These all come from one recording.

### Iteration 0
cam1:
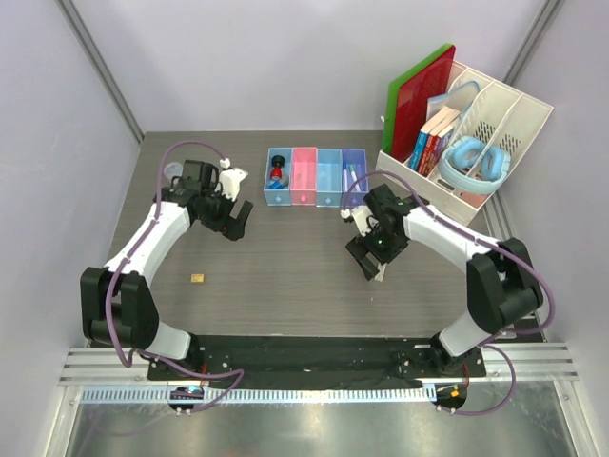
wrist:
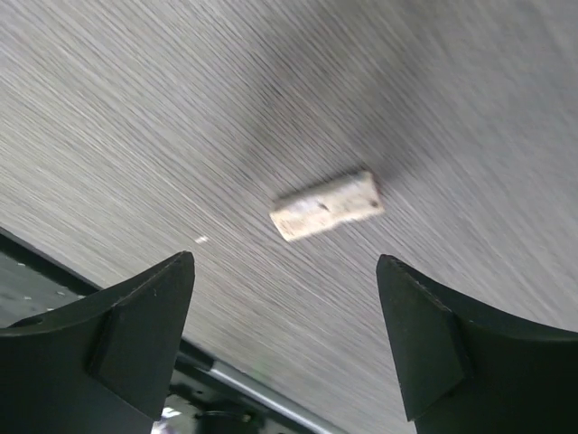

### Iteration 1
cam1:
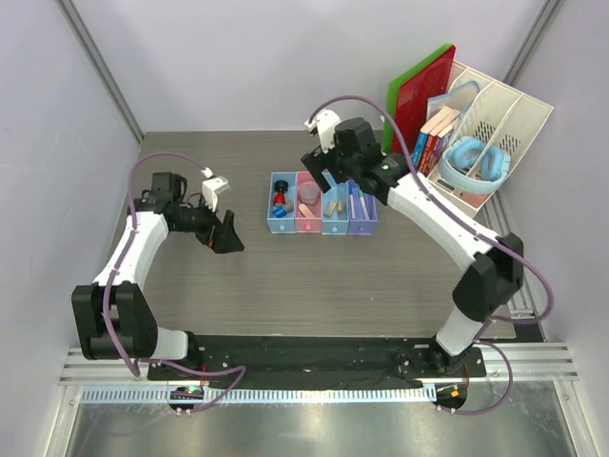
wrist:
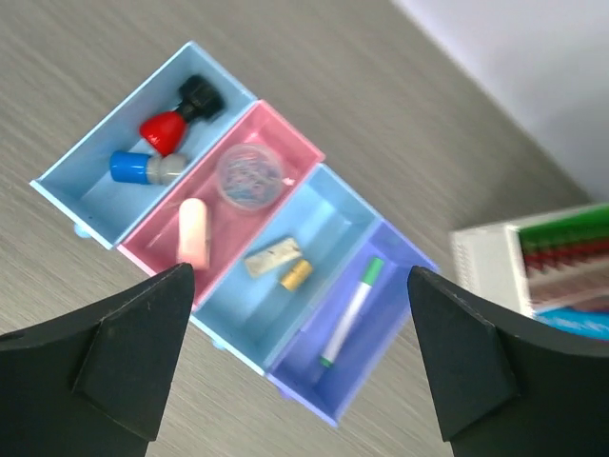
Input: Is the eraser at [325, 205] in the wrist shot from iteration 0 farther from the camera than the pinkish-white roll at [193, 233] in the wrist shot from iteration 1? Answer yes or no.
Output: No.
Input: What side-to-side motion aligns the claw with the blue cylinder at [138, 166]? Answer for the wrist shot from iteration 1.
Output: Left 14.5 centimetres.
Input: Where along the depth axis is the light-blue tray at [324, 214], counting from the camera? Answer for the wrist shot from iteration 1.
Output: 39.0 centimetres.
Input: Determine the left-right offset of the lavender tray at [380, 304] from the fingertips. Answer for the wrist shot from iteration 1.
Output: Right 7.8 centimetres.
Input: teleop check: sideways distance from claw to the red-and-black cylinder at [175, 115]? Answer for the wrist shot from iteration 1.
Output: Left 11.6 centimetres.
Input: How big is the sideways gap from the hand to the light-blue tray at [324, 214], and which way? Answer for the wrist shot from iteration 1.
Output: Right 2.1 centimetres.
